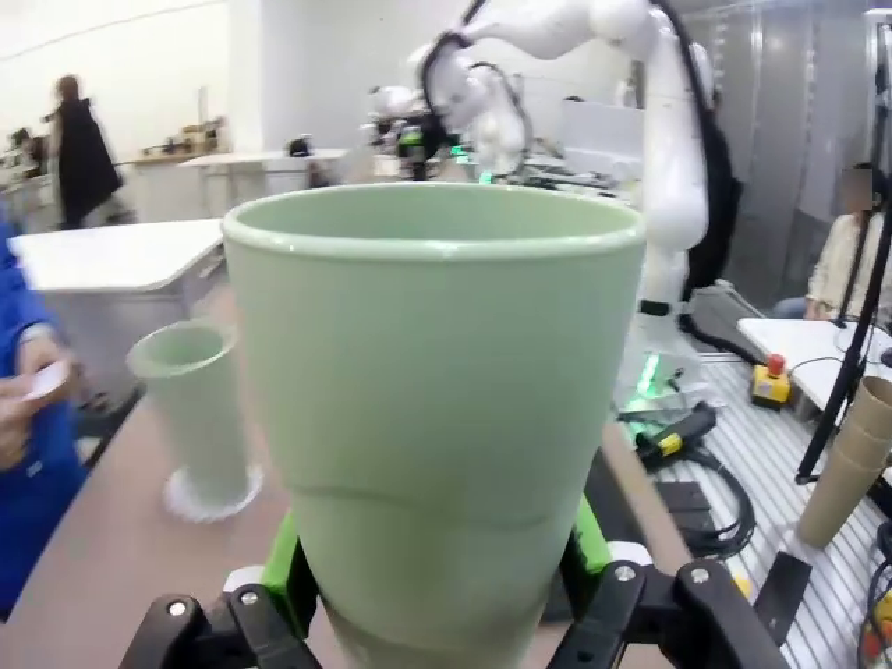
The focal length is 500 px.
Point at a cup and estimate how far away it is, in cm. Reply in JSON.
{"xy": [435, 328], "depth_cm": 5.9}
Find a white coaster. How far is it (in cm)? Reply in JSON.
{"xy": [181, 502], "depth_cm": 41.1}
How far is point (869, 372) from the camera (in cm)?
86.7
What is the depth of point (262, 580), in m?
0.09
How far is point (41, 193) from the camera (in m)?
2.95
